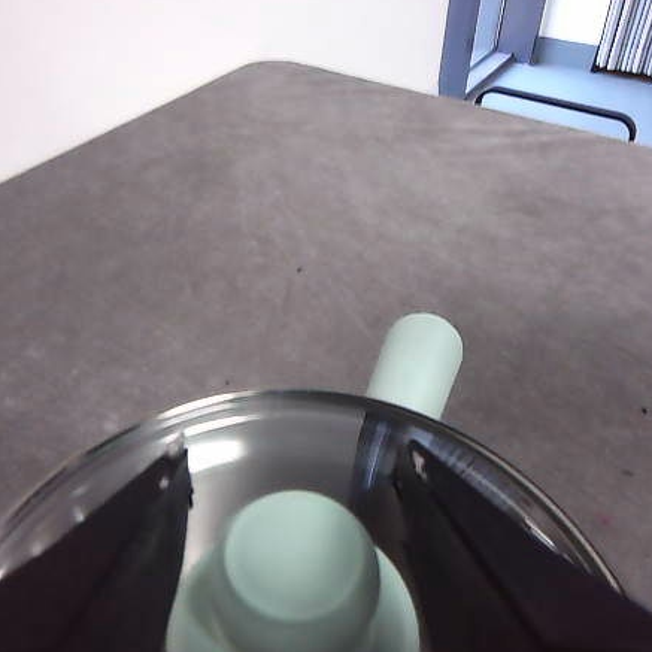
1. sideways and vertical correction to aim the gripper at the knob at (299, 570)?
left by 0.0cm, down by 1.4cm
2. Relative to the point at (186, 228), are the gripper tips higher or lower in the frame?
lower
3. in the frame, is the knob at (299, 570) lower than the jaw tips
yes
